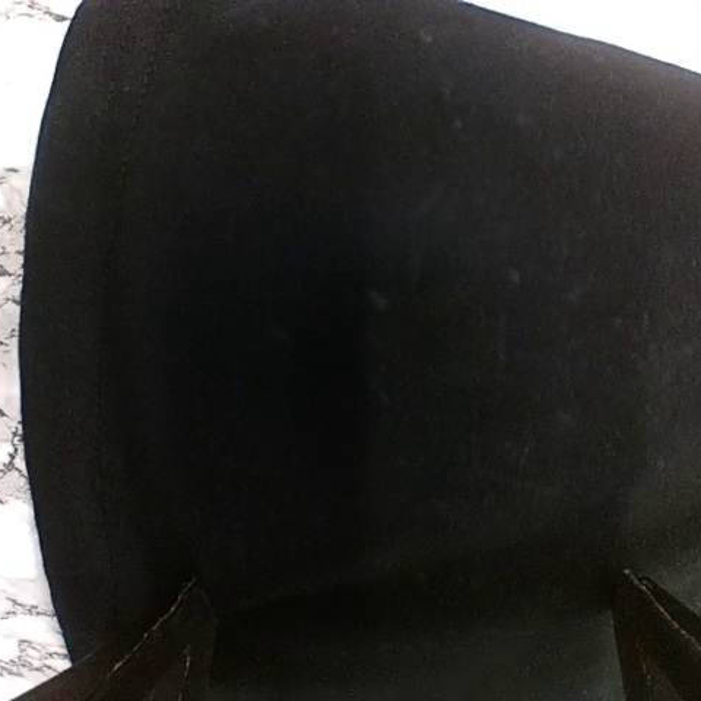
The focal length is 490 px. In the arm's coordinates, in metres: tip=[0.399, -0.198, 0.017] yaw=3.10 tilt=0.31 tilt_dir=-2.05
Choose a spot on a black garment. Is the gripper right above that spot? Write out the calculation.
Black garment: at (437, 314)
Where the gripper would land: (410, 601)
Gap right in the image: about 0.006 m
Gap up in the image: about 0.061 m
Image right, in the arm's axes = (cos(yaw), sin(yaw)) = (cos(3.10), sin(3.10)) = (-0.999, 0.042)
Image up, in the arm's axes = (-sin(yaw), cos(yaw)) = (-0.042, -0.999)
Move = gap right * image right + gap up * image up = 0.006 * (-0.999, 0.042) + 0.061 * (-0.042, -0.999) = (-0.009, -0.061) m
New position = tip + move = (0.399, -0.198) + (-0.009, -0.061) = (0.390, -0.259) m
Distance to move = sqrt((-0.009)^2 + (-0.061)^2) = 0.062 m
Lined up (within 0.02 m)? 0.062 >= 0.02, so no
